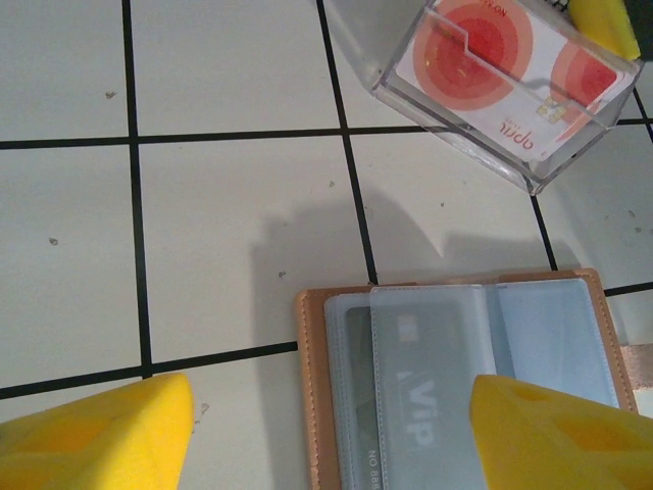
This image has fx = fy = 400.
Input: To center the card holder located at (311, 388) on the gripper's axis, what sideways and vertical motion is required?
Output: To center the card holder located at (311, 388) on the tool axis, the gripper moves 7 mm left and 51 mm down.
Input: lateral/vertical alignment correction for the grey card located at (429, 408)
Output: Needs 41 mm right and 61 mm down to point at the grey card located at (429, 408).
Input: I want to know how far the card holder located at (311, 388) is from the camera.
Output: 162 mm, roughly.
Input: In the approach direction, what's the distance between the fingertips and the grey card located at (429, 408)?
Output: 50 mm forward.
